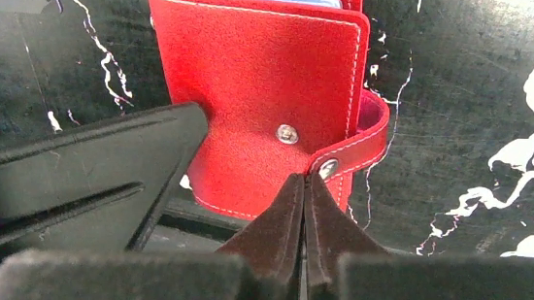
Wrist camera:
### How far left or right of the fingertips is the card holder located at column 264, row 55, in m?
Left: 0.013 m

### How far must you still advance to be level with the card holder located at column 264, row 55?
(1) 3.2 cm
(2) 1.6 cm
(1) 3.2 cm

